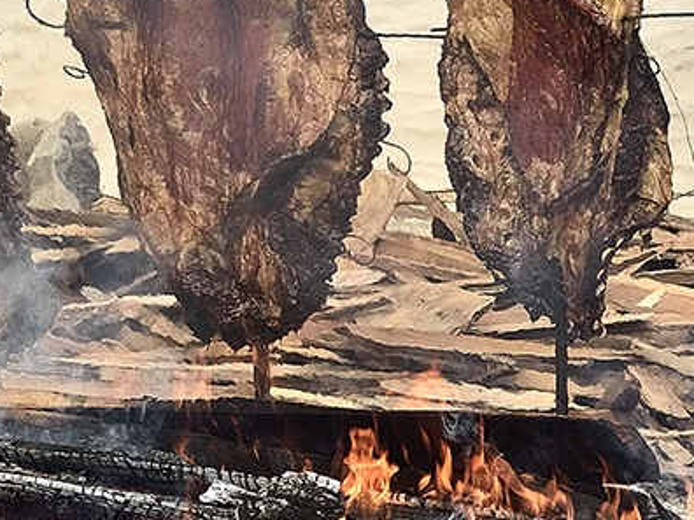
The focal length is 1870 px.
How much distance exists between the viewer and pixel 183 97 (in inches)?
256

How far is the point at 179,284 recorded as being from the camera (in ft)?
21.7

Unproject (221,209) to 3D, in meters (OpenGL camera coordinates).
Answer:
(-0.44, 0.18, -6.52)

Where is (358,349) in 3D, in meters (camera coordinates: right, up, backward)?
(0.04, -0.31, -6.49)

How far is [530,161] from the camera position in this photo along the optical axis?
616cm

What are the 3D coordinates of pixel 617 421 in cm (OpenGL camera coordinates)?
(89, -53, -615)

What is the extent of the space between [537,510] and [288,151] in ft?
4.87

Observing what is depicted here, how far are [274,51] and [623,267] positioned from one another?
140 cm

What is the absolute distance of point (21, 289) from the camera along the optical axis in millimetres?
6828

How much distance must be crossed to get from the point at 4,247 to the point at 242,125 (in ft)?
3.48

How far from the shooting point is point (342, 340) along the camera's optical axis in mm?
6503

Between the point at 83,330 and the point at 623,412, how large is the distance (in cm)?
199

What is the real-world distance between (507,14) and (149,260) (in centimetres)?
155

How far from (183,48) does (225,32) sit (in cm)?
16

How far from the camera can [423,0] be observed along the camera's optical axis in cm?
634

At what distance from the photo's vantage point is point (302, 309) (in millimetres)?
6524

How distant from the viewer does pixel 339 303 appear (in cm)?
648

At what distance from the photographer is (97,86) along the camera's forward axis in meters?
6.65
